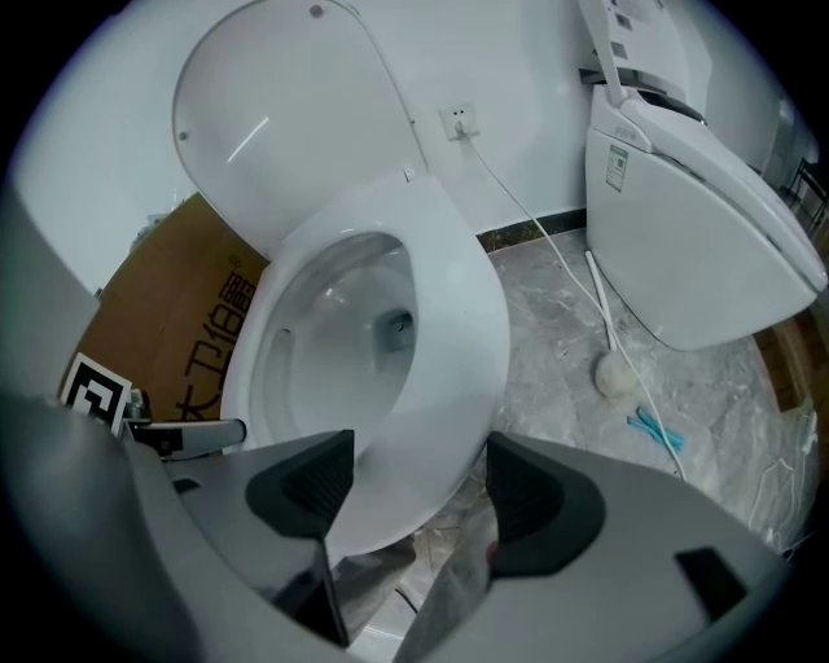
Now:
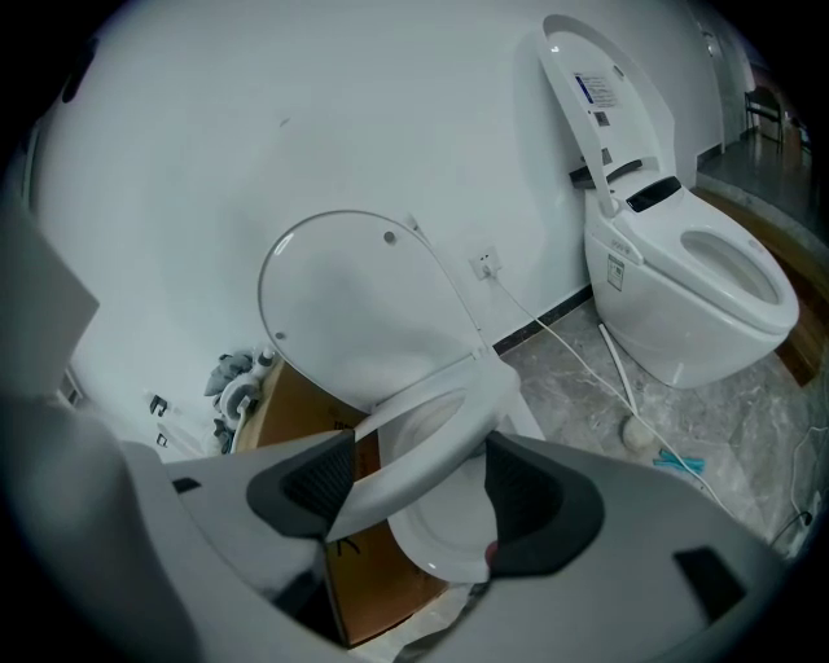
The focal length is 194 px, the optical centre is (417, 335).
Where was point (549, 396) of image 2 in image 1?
[511, 310]
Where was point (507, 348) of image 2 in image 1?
hidden
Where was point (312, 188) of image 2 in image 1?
out of view
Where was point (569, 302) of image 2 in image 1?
[557, 220]
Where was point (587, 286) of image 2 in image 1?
[581, 210]
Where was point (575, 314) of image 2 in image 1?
[561, 237]
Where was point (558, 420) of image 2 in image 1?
[517, 338]
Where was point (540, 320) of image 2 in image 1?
[519, 228]
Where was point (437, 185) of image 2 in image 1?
[413, 26]
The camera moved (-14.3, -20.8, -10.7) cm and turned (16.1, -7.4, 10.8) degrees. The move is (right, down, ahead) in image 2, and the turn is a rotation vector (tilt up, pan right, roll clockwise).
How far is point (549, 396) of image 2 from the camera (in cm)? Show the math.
In image 1: (511, 310)
Lens distortion: too large to triangulate
Depth ≈ 61.5 cm
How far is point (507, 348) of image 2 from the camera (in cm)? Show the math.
In image 1: hidden, so can't triangulate
Depth ≈ 81.9 cm
